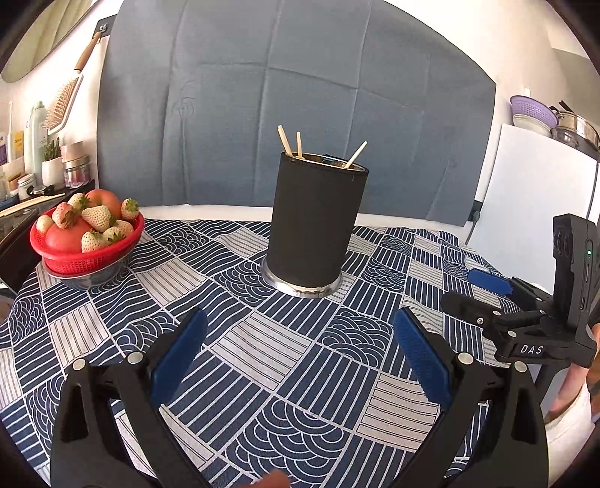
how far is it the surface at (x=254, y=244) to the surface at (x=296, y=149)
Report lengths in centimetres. 23.1 centimetres.
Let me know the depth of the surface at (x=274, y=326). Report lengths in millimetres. 233 millimetres.
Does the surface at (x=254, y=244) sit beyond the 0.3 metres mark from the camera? Yes.
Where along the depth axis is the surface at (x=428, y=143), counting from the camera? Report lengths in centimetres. 52.7 centimetres.
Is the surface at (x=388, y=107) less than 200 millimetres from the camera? No.
